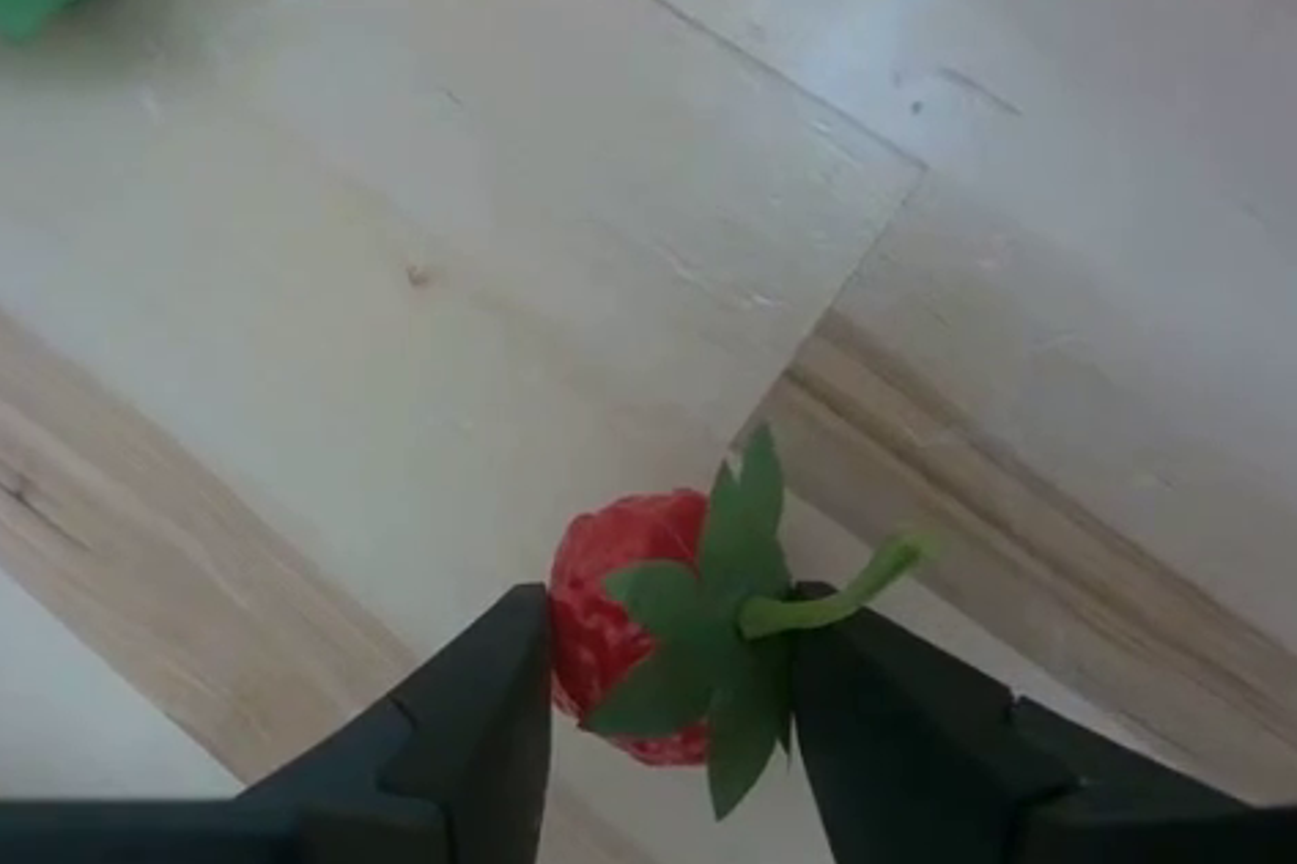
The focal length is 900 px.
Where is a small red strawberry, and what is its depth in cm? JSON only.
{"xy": [678, 624], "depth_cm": 10.1}
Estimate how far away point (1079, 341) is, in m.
0.112
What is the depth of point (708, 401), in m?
0.123
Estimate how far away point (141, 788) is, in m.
0.152
